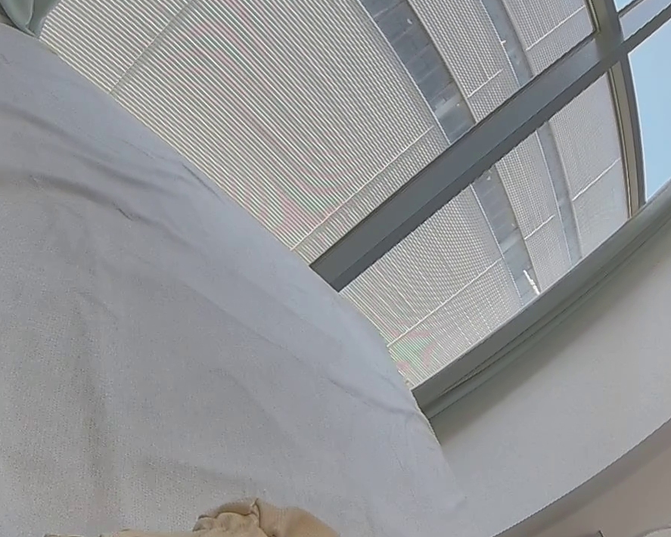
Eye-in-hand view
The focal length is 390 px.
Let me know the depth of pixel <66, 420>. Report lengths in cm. 21.6 cm
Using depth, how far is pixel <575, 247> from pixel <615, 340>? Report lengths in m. 0.527 m
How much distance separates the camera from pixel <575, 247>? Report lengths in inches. 80.1 in
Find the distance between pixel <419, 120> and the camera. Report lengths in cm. 145.0 cm
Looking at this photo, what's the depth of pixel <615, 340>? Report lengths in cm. 181.8 cm
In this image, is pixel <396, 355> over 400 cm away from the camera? no
